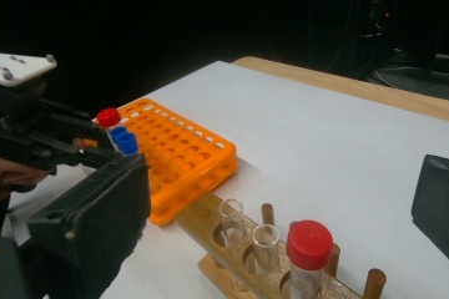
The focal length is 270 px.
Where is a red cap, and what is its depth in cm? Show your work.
Position in the image: (308, 244)
Edges: (309, 221), (309, 269)
Size in the image = 269 - 221 = 48 px
Actual size: about 2.1 cm
Distance from the camera = focal length * actual size / size in the image = 270 * 2.1 / 48 = 11.8 cm
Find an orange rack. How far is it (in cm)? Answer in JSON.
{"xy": [191, 156], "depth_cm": 32.3}
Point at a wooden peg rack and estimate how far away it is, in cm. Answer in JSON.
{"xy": [226, 264], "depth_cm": 17.3}
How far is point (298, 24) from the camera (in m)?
1.532
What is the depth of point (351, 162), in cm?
34.3
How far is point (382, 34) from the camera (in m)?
1.774
